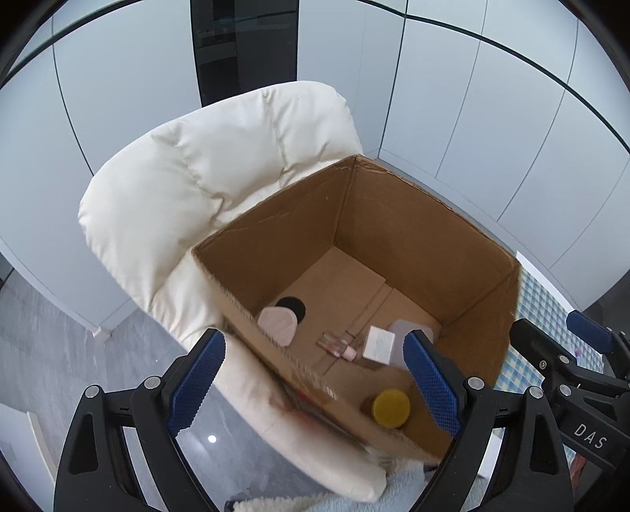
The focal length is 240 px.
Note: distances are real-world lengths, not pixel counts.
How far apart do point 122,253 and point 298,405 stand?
0.28 metres

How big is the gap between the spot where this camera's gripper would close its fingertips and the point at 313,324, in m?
0.27

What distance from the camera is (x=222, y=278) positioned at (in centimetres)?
25.7

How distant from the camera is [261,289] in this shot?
357 mm

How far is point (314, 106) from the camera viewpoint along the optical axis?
366mm

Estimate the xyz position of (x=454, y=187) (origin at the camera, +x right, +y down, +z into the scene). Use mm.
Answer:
(830, -475, 1209)

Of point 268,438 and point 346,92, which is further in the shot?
point 346,92

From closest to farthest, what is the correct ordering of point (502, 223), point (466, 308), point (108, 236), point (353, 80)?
point (108, 236) < point (466, 308) < point (353, 80) < point (502, 223)

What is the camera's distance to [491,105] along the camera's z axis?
29.00 inches

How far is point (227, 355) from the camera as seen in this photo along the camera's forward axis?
269 mm

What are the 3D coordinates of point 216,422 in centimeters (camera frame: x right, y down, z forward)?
(-31.0, 49.4, 61.5)

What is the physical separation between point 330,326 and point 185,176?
319 millimetres

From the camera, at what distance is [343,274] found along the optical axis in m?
0.46

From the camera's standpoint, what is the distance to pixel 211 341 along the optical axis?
9.5 centimetres

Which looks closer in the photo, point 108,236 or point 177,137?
point 108,236

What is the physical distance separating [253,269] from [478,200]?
4.509 feet

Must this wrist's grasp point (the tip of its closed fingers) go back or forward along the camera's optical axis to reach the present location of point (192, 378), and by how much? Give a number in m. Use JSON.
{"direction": "back", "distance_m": 0.056}

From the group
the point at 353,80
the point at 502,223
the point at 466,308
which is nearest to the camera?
the point at 466,308

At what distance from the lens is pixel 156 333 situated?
764 millimetres

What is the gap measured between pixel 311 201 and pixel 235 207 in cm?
12.7

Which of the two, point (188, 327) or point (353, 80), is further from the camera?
point (353, 80)

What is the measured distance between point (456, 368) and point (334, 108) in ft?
1.49

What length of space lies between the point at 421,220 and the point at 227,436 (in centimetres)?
78.4

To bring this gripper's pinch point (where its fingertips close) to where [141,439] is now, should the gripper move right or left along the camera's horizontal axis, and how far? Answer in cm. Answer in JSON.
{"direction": "left", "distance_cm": 4.7}

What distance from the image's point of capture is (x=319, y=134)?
0.39 meters

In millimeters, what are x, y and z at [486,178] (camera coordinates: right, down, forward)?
(940, -486, 1011)

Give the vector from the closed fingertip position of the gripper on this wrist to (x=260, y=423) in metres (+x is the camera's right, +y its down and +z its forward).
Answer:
(-0.057, 0.132, 0.086)
